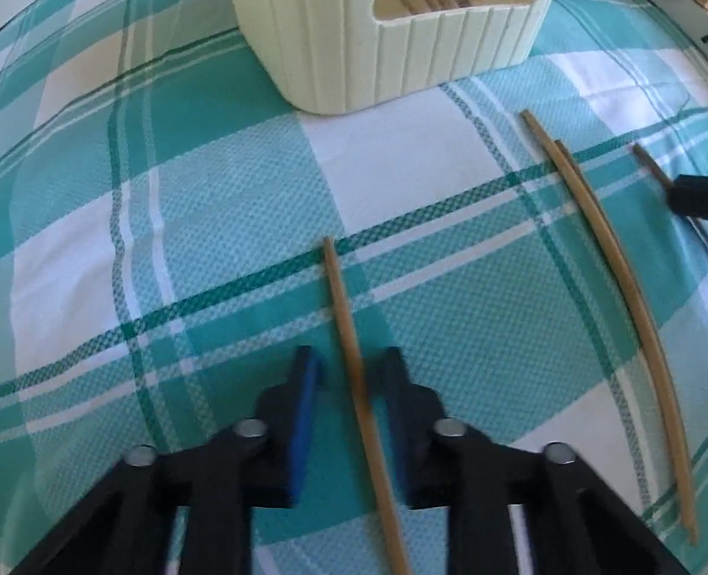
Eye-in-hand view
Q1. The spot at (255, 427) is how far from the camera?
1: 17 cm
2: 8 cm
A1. 2

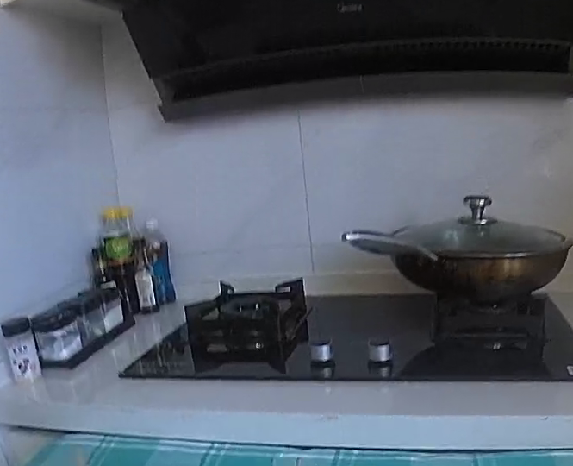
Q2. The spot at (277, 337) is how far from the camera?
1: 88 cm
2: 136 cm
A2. 1

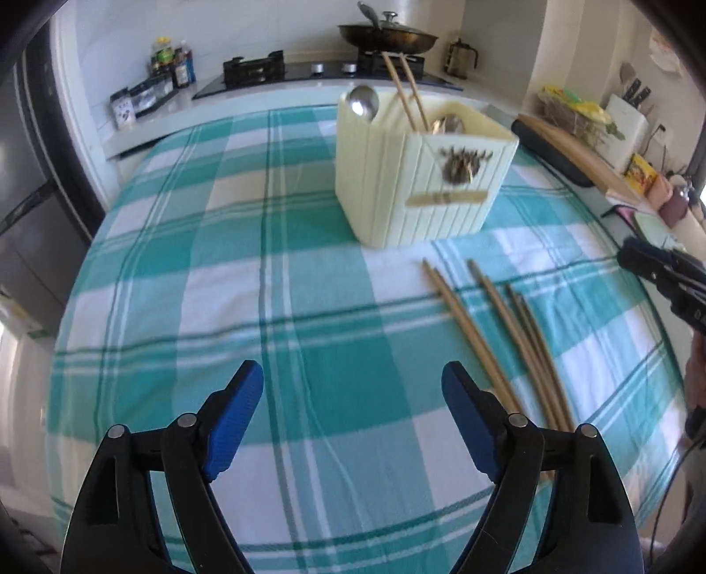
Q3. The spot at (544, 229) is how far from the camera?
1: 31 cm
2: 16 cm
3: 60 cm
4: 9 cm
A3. 1

